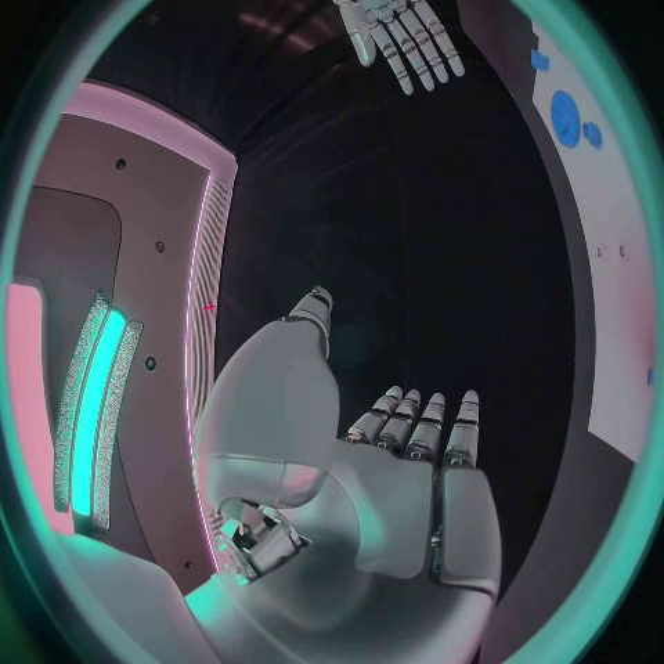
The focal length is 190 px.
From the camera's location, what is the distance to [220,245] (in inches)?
47.18

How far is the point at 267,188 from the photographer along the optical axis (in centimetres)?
93.0

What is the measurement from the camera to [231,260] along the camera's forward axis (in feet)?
3.608

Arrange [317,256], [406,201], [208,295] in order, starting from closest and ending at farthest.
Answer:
[406,201]
[317,256]
[208,295]

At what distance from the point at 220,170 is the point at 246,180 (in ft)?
1.149

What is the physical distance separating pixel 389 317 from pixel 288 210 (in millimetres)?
635

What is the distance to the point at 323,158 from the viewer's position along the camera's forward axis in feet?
2.370

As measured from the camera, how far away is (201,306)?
1.102 meters

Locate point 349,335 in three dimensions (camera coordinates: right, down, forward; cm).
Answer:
(4.9, 0.8, 62.8)

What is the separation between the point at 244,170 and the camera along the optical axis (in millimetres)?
1125

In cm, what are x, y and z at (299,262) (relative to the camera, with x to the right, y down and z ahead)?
(-14.7, -23.6, 76.4)

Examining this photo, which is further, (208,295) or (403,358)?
(208,295)

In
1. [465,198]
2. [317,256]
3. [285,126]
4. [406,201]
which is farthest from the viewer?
[285,126]

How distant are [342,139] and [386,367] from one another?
2.590 feet

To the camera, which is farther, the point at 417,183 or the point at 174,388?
the point at 174,388

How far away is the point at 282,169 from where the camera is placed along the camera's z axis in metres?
0.867

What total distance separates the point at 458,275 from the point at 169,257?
1525mm

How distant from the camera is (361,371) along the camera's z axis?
594 mm

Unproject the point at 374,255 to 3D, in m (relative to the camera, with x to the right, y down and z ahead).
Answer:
(0.129, -0.202, 0.589)

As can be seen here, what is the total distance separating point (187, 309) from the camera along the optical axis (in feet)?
3.368

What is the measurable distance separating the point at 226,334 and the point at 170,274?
0.514 metres

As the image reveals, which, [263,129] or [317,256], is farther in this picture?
[263,129]

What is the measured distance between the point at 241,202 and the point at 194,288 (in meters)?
0.572
